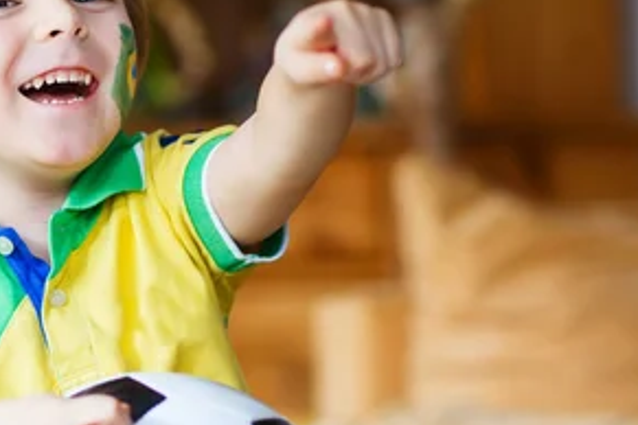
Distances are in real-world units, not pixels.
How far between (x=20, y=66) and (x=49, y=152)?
0.05 m

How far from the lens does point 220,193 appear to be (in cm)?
126

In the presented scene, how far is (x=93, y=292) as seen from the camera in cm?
125

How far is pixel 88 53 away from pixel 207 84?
2.77 metres

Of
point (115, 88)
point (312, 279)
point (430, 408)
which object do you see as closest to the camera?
point (115, 88)

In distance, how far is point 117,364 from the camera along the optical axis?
1228mm

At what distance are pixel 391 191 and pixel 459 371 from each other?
1222 millimetres

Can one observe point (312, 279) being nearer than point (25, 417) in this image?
No

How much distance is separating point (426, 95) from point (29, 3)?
88.9 inches

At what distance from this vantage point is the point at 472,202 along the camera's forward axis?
8.48 feet

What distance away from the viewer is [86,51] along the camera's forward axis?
1220 millimetres

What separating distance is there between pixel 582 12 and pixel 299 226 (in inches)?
26.8

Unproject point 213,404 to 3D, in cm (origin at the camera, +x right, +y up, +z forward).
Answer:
(-6, -10, 109)

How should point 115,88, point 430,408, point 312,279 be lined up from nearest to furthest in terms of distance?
point 115,88
point 430,408
point 312,279

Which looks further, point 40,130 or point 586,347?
point 586,347

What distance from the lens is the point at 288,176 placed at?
1.22m

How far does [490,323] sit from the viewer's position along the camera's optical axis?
2474 mm

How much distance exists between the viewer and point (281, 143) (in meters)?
1.20

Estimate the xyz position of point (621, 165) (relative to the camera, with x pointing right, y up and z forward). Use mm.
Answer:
(554, 86, 3774)

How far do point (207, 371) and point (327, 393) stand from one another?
1.51 meters

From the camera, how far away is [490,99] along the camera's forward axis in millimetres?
3798

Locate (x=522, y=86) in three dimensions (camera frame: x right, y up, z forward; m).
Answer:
(0.38, 0.23, 3.82)

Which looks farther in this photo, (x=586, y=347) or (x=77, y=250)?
(x=586, y=347)
